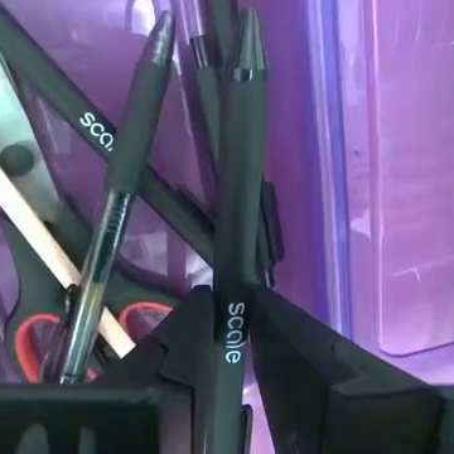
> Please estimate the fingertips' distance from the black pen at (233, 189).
The gap is 3.2 cm.
